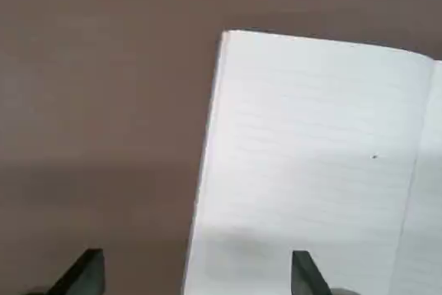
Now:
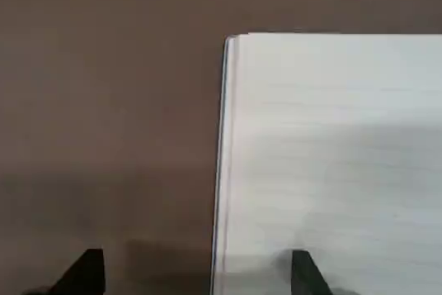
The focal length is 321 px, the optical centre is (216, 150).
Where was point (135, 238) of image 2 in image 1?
[146, 162]
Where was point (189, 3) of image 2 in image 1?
[198, 5]
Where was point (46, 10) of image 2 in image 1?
[99, 0]
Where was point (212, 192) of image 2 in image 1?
[201, 136]
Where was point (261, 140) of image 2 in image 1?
[237, 102]
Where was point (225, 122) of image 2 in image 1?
[215, 88]
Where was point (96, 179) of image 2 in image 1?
[124, 120]
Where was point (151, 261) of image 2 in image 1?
[156, 179]
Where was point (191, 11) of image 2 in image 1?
[199, 11]
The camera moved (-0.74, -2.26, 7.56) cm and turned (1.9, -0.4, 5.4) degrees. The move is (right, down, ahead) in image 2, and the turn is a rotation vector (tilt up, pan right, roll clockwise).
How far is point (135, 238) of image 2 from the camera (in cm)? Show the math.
Same point in image 1: (146, 162)
Lens distortion: small
Without the rotation = (146, 162) rotated by (-1.9, 0.4, -5.4) degrees = (150, 179)
Disparity in y = 179 - 238 = -59 px
Pixels from centre = 179 - 150 = 29 px
Depth = (focal length * move down - pixels from centre * move ahead) / disparity = (321 * (-2.26) - 29 * 7.56) / (-59) = (-725.46 - 219.24) / (-59) = -944.7 / (-59) = 16.0 cm
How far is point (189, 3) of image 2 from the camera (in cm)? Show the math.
Same point in image 1: (198, 5)
Lens distortion: small
Without the rotation = (198, 5) rotated by (-1.9, 0.4, -5.4) degrees = (188, 20)
Disparity in y = 20 - 3 = 17 px
Pixels from centre = 20 - 150 = -130 px
Depth = (focal length * move down - pixels from centre * move ahead) / disparity = (321 * (-2.26) - (-130) * 7.56) / 17 = (-725.46 - (-982.8)) / 17 = 257.34 / 17 = 15.1 cm
